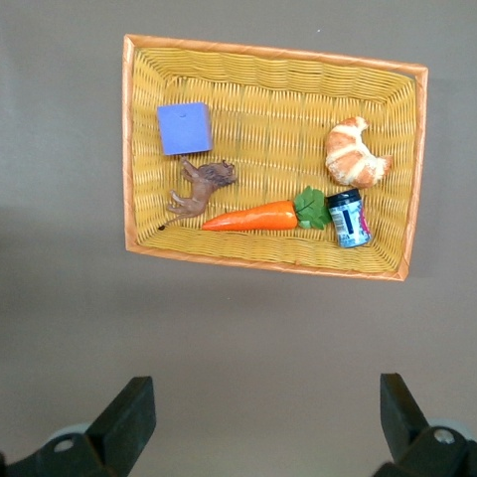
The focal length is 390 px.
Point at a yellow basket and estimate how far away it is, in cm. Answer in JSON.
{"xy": [275, 101], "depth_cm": 55.4}
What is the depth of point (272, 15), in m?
0.539
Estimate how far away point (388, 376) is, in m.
0.142
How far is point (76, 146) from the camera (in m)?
0.568
